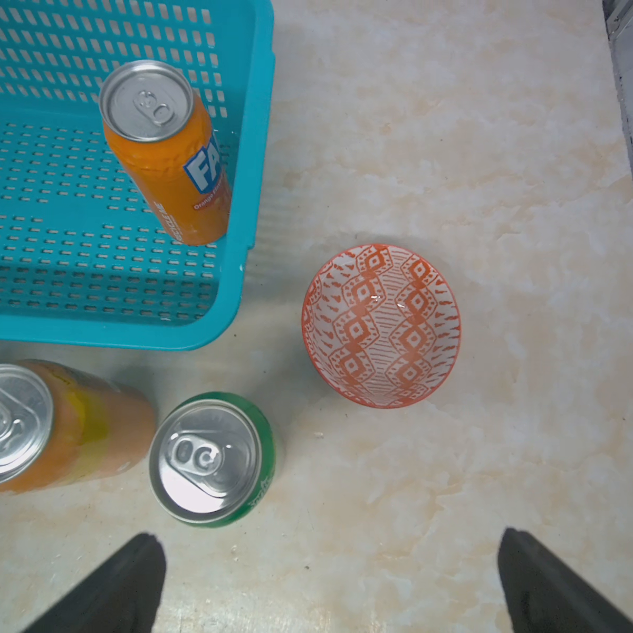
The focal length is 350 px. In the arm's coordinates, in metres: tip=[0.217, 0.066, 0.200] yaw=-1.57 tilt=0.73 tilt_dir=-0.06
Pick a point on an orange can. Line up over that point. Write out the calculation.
Orange can: at (159, 128)
Spot straight below the gripper: (320, 474)
Offset right in the image ≈ -0.102 m
Offset up in the image ≈ 0.188 m
Image right, in the arm's axes = (cos(yaw), sin(yaw)) = (cos(-1.57), sin(-1.57)) = (0.001, -1.000)
Image up, in the arm's axes = (-sin(yaw), cos(yaw)) = (1.000, 0.001)
Move = offset right × image right + offset up × image up = -0.102 × (0.001, -1.000) + 0.188 × (1.000, 0.001) = (0.188, 0.102) m
New position = tip + move = (0.217, 0.066) + (0.188, 0.102) = (0.405, 0.168) m
Distance to move = √(0.188² + 0.102²) = 0.214 m
Lined up before the move (within 0.02 m)? 0.214 ≥ 0.02, so no
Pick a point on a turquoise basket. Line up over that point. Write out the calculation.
Turquoise basket: at (0, 236)
Spot straight below the gripper: (320, 474)
Offset right in the image ≈ -0.278 m
Offset up in the image ≈ 0.178 m
Image right, in the arm's axes = (cos(yaw), sin(yaw)) = (cos(-1.57), sin(-1.57)) = (0.001, -1.000)
Image up, in the arm's axes = (-sin(yaw), cos(yaw)) = (1.000, 0.001)
Move = offset right × image right + offset up × image up = -0.278 × (0.001, -1.000) + 0.178 × (1.000, 0.001) = (0.178, 0.278) m
New position = tip + move = (0.217, 0.066) + (0.178, 0.278) = (0.395, 0.344) m
Distance to move = √(0.178² + 0.278²) = 0.330 m
Lined up before the move (within 0.02 m)? 0.330 ≥ 0.02, so no
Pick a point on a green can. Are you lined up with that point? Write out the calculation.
Green can: at (215, 458)
Spot straight below the gripper: (320, 474)
Offset right in the image ≈ -0.054 m
Offset up in the image ≈ 0.015 m
Image right, in the arm's axes = (cos(yaw), sin(yaw)) = (cos(-1.57), sin(-1.57)) = (0.001, -1.000)
Image up, in the arm's axes = (-sin(yaw), cos(yaw)) = (1.000, 0.001)
Move = offset right × image right + offset up × image up = -0.054 × (0.001, -1.000) + 0.015 × (1.000, 0.001) = (0.015, 0.054) m
New position = tip + move = (0.217, 0.066) + (0.015, 0.054) = (0.232, 0.120) m
Distance to move = √(0.015² + 0.054²) = 0.056 m
Lined up (within 0.02 m)? 0.056 ≥ 0.02, so no
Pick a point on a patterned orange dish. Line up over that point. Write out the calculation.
Patterned orange dish: at (380, 315)
Spot straight below the gripper: (320, 474)
Offset right in the image ≈ 0.048 m
Offset up in the image ≈ 0.119 m
Image right, in the arm's axes = (cos(yaw), sin(yaw)) = (cos(-1.57), sin(-1.57)) = (0.001, -1.000)
Image up, in the arm's axes = (-sin(yaw), cos(yaw)) = (1.000, 0.001)
Move = offset right × image right + offset up × image up = 0.048 × (0.001, -1.000) + 0.119 × (1.000, 0.001) = (0.119, -0.048) m
New position = tip + move = (0.217, 0.066) + (0.119, -0.048) = (0.336, 0.018) m
Distance to move = √(0.119² + (-0.048)²) = 0.128 m
Lined up before the move (within 0.02 m)? 0.128 ≥ 0.02, so no
